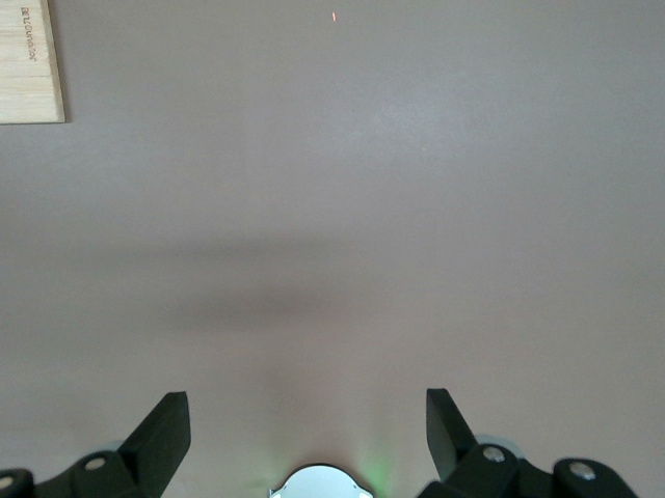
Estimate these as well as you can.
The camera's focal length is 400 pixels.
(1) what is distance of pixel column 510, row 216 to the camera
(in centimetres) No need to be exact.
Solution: 62
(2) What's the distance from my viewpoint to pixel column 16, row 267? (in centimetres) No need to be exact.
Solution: 65
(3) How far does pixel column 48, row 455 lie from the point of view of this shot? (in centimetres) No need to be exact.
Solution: 72
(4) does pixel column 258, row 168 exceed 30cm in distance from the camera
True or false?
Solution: True.
